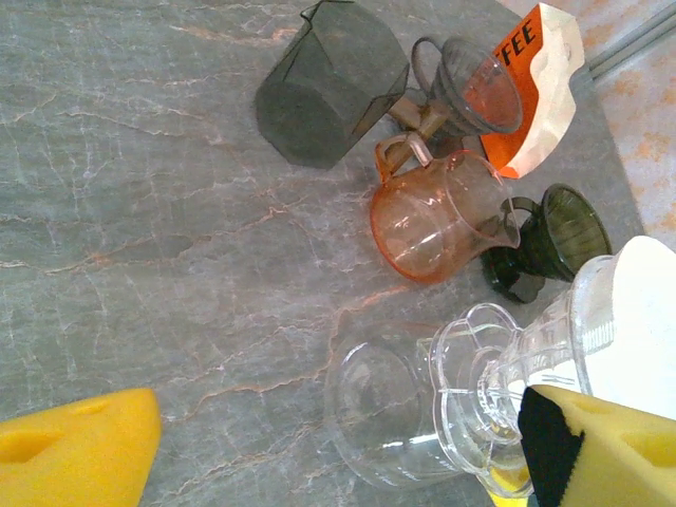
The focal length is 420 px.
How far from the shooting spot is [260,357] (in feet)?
0.911

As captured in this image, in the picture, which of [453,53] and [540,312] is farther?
[540,312]

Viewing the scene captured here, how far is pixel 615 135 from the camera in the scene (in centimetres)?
79.6

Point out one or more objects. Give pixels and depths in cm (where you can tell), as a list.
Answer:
- dark grey cup (329, 86): 27.7 cm
- clear plastic dripper (498, 370)
- white coffee filter (645, 317)
- orange glass pitcher (433, 217)
- dark green dripper (555, 239)
- orange-white coffee bag (527, 90): 43.2 cm

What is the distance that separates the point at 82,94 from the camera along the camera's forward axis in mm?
273

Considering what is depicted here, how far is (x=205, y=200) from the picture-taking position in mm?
294

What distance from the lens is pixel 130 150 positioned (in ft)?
0.910

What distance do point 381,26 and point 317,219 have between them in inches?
5.99

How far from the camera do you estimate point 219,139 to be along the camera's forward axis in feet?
1.035

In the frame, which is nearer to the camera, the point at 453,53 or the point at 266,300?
the point at 266,300

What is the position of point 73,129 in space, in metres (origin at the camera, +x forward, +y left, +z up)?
(0.263, 0.166, 0.080)

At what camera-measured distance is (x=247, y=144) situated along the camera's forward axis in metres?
0.328

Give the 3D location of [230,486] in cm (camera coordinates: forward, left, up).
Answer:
(24.3, 6.0, -13.7)

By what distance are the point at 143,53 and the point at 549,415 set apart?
0.343 metres

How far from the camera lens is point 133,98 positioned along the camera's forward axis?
11.44 inches

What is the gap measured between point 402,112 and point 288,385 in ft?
0.720

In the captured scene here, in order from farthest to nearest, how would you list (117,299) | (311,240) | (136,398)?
(311,240), (117,299), (136,398)

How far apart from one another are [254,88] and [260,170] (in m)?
0.080
